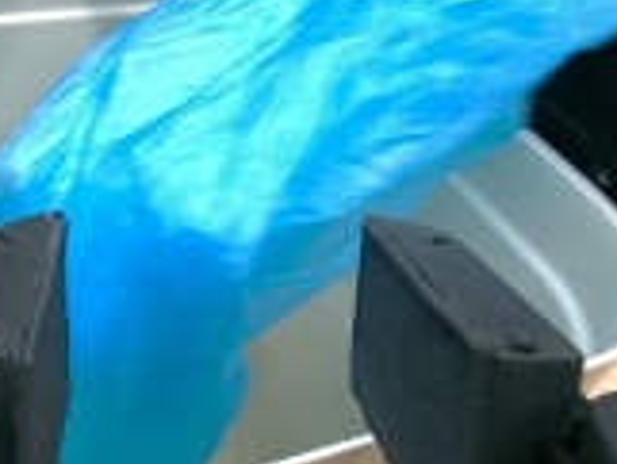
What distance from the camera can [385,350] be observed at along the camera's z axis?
0.319 feet

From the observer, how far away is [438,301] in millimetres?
85

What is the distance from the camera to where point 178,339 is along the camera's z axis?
15.4 centimetres

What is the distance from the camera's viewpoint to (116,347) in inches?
6.03

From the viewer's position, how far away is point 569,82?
6.170 feet

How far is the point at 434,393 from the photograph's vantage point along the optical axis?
0.085 meters

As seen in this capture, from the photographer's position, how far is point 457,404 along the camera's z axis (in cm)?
8.0

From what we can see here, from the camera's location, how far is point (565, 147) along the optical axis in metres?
1.966

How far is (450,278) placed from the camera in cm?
9.0
